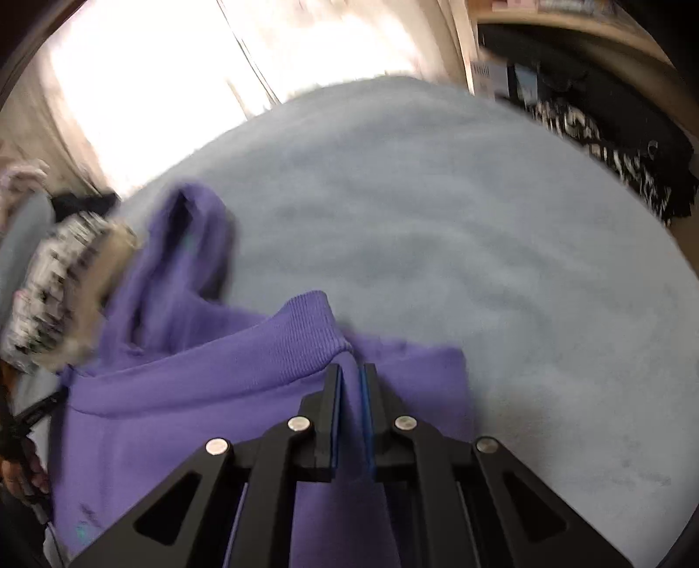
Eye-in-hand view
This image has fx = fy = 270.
<question>Range to point (x=204, y=218)?</question>
<answer>Approx. 0.275 meters.</answer>
<question>Estimate the distance between the camera and point (x=384, y=342).</question>
<answer>Approx. 0.162 meters.</answer>
<question>Tell me the distance from the viewpoint to point (x=386, y=230).</question>
<answer>Approx. 0.226 meters.</answer>
<question>Find the distance between point (x=407, y=446) and point (x=384, y=342).</question>
<answer>Approx. 0.092 meters.</answer>
<question>For this image, is point (x=407, y=446) less than 0.05 meters away from the camera? True or false?</question>
<answer>False.</answer>
<question>So how far away from us is point (x=138, y=400) in this picture?</question>
<answer>Approx. 0.148 meters.</answer>
<question>Please give distance of point (x=386, y=230) from point (x=232, y=195).</question>
<answer>Approx. 0.274 meters.</answer>
<question>How much distance separates the camera from point (x=385, y=319)?</question>
<answer>Approx. 0.176 meters.</answer>
